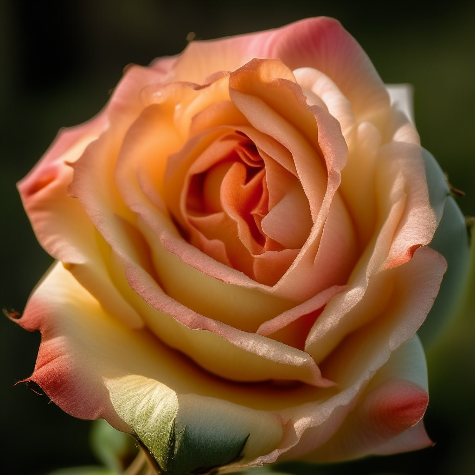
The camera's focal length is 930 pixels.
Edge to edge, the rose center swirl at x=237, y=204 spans 30 millimetres.
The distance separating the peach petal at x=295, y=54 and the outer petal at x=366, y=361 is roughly 64 millimetres.
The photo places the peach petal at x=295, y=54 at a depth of 186 millimetres.
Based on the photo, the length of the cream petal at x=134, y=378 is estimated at 49 millimetres.
